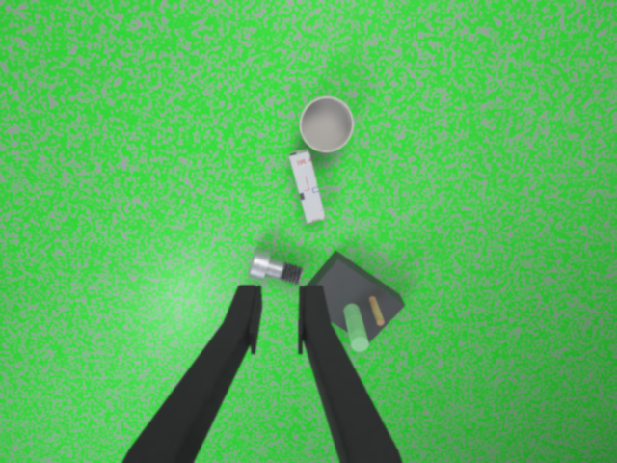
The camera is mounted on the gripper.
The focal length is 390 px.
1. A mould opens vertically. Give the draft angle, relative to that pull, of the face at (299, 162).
90 deg
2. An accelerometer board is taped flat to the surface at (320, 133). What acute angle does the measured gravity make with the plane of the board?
90 deg
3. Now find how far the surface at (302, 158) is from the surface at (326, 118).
1.6 inches
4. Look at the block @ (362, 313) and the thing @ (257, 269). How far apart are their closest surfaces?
0.5 inches
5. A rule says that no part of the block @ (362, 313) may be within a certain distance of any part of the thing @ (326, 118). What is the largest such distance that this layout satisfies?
4.0 inches
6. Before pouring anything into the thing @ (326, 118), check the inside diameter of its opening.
1.6 inches
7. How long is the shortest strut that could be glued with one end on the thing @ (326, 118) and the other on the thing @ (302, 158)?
0.2 inches
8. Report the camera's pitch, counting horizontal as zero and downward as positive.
69 deg
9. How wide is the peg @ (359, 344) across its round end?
0.6 inches
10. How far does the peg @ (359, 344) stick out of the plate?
2.1 inches
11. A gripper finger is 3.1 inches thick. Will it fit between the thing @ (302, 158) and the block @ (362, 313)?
Nope
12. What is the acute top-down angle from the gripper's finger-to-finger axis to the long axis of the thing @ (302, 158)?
76 deg
